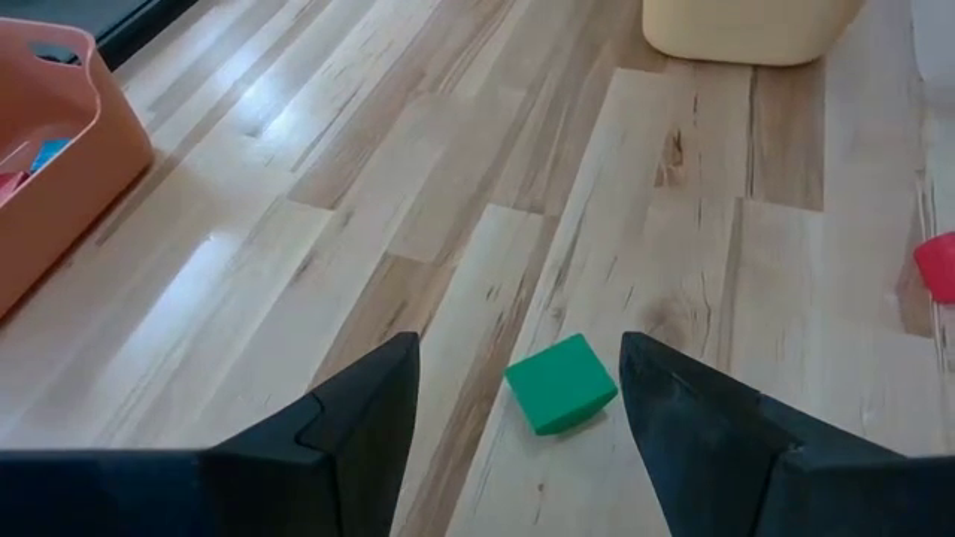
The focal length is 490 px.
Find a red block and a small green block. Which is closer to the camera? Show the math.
Red block: pixel (930, 263), depth ≈ 22.2 cm
Small green block: pixel (561, 382), depth ≈ 20.0 cm
Comparison: 20.0 < 22.2
Answer: small green block
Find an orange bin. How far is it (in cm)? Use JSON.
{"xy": [61, 99], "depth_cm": 34.2}
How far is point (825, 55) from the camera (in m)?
0.319
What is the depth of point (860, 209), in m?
0.251
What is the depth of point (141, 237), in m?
0.297
